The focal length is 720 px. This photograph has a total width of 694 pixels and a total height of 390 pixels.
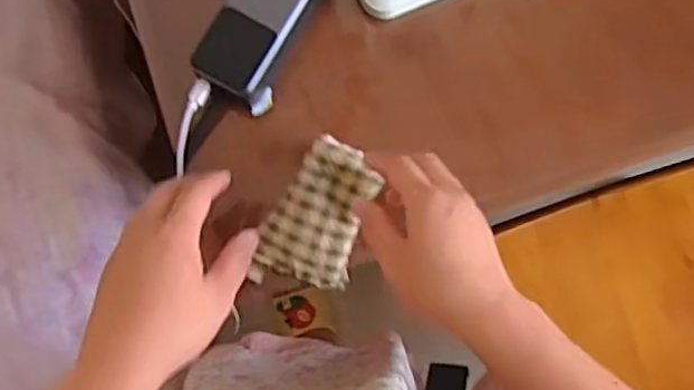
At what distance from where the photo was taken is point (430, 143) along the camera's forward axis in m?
0.595

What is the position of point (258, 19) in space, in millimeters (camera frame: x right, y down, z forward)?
(-68, -136, 556)

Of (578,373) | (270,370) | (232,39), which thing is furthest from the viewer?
(270,370)

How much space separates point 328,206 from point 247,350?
0.299 meters

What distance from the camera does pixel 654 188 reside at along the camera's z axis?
92.0cm

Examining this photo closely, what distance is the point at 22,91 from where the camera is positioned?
0.852 meters

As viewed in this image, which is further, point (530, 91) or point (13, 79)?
point (13, 79)

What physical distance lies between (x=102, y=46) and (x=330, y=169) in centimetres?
50.3

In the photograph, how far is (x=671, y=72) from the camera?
62.2 cm

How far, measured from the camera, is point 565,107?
60.8 cm

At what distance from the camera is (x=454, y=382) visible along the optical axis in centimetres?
57.0

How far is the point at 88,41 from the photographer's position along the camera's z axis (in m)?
0.916

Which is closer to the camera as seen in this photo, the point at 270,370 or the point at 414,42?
the point at 414,42

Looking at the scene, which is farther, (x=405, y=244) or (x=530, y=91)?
(x=530, y=91)

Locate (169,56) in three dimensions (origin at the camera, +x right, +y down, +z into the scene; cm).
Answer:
(-14.6, -11.5, 60.1)

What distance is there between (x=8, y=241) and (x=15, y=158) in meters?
0.097

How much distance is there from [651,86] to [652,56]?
2.7 centimetres

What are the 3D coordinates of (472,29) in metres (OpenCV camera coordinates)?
(0.108, -0.142, 0.604)

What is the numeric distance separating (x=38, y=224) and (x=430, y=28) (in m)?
0.538

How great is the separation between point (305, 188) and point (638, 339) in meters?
0.552

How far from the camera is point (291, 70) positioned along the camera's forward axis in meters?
0.596

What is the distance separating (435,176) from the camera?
465mm

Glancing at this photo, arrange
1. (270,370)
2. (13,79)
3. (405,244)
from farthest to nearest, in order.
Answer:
(13,79) > (270,370) > (405,244)
